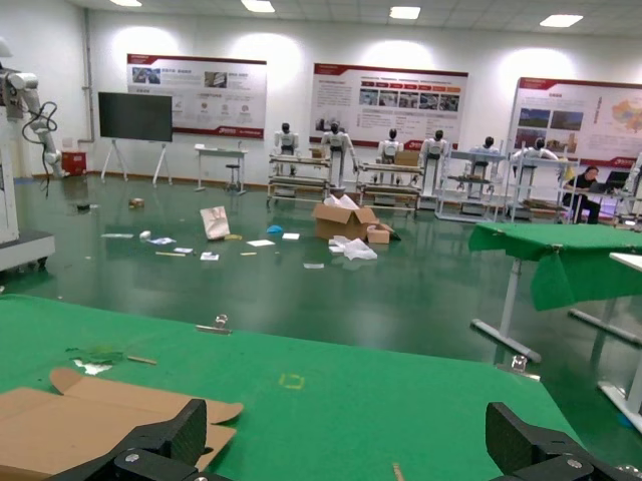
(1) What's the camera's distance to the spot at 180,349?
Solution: Close to 727 mm.
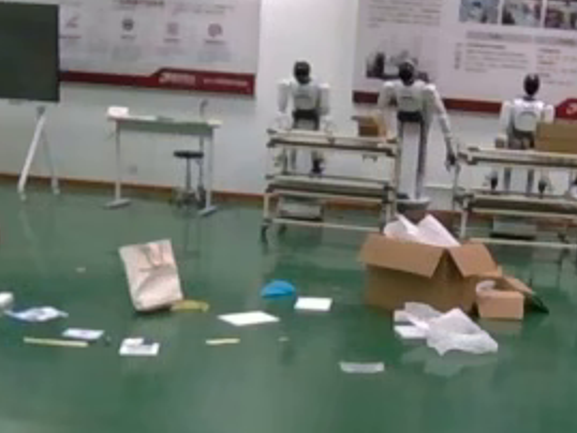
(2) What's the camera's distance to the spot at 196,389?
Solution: Close to 3190 mm.
